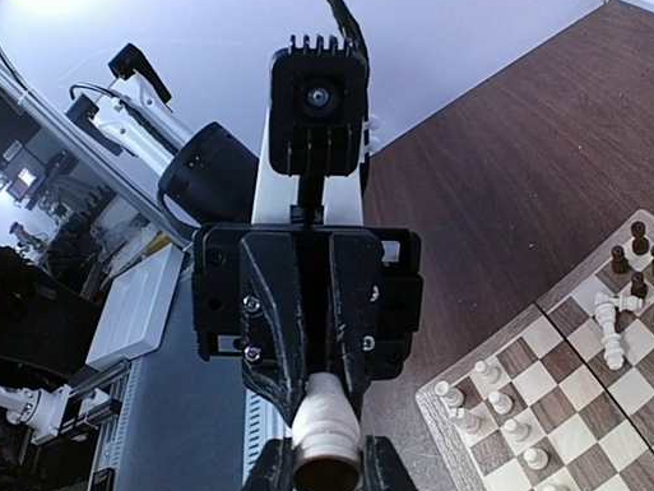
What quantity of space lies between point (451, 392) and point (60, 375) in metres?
1.561

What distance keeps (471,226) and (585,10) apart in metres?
0.519

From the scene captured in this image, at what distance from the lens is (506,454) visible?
0.299 m

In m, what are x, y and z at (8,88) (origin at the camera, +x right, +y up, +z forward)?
(-0.618, 0.297, 0.641)

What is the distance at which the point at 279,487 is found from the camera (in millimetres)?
75

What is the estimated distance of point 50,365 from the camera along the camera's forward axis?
137.7 centimetres

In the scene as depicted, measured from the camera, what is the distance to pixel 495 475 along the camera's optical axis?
0.294m

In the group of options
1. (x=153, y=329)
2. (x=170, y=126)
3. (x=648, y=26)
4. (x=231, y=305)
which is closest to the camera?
(x=231, y=305)

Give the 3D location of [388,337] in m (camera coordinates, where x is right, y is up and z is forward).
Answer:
(0.027, -0.041, 0.191)

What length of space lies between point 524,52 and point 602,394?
60.5cm

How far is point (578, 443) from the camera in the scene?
26.7 centimetres

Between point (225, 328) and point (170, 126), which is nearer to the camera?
point (225, 328)

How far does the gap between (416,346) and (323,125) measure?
0.351 meters

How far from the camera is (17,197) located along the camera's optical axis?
11.019 ft

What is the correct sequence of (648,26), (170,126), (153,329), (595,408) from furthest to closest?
1. (153,329)
2. (648,26)
3. (170,126)
4. (595,408)

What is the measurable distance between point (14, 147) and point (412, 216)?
83.3 centimetres

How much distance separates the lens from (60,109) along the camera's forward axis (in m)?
0.685

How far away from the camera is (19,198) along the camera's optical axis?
333.9 cm

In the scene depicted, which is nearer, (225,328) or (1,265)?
(225,328)

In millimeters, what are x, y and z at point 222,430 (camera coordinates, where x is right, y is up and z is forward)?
(-145, -260, 558)

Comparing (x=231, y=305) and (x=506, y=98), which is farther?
(x=506, y=98)

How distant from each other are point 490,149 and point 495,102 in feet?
0.372

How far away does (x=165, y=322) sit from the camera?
2.837 ft
